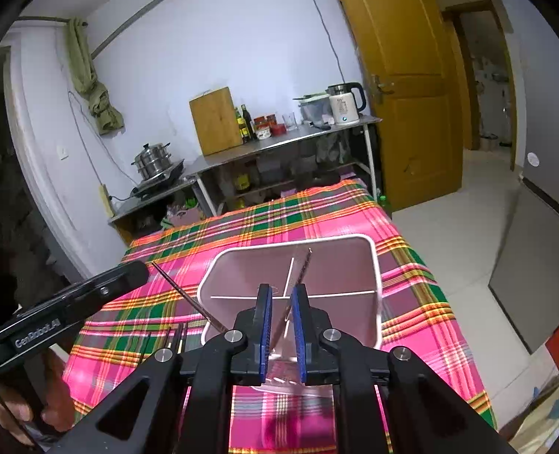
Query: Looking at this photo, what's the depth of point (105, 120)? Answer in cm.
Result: 119.5
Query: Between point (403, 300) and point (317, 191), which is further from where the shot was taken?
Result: point (317, 191)
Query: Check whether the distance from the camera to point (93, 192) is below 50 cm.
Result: no
